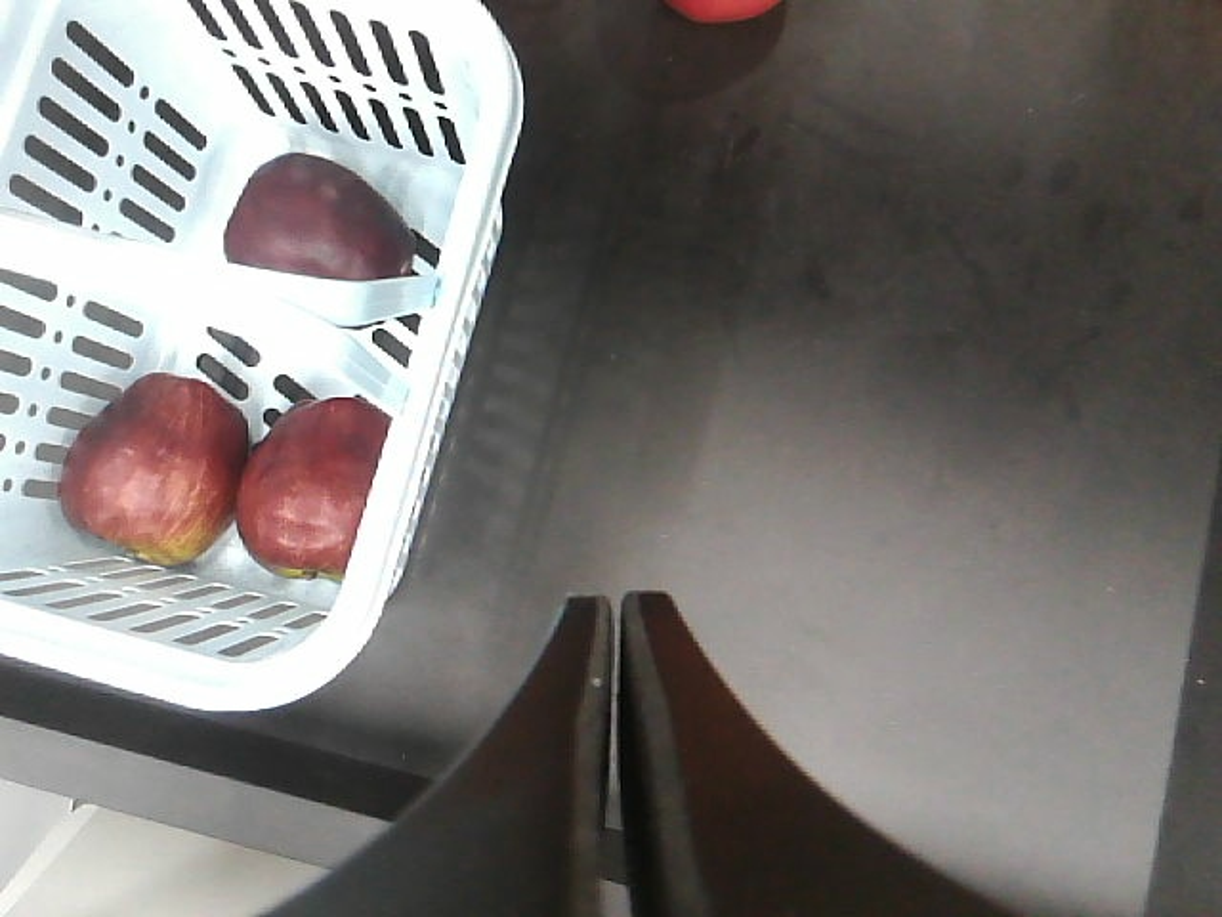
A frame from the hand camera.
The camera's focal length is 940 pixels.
Toward which side of the image, left or right, must the basket @ (205, 629) move to be horizontally centred?
a) left b) right
-> b
With respect to the image's vertical axis, is the dark red apple displaced down or up from the basket @ (205, 629)?
a) up b) down
-> a
Is the dark red apple more than 17cm wide from edge to edge?
a) No b) Yes
-> a
